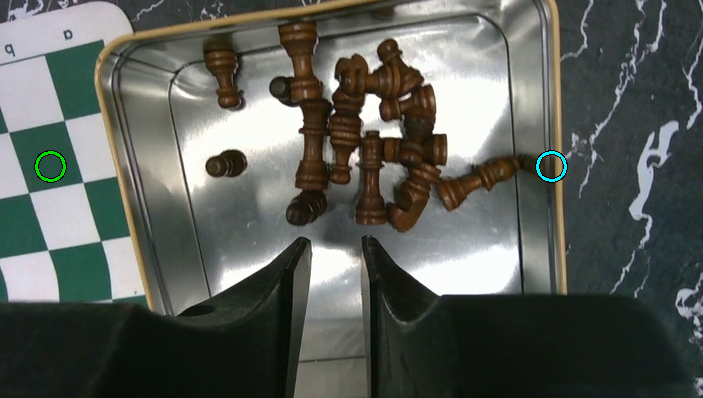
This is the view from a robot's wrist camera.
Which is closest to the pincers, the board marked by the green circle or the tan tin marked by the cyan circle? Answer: The tan tin
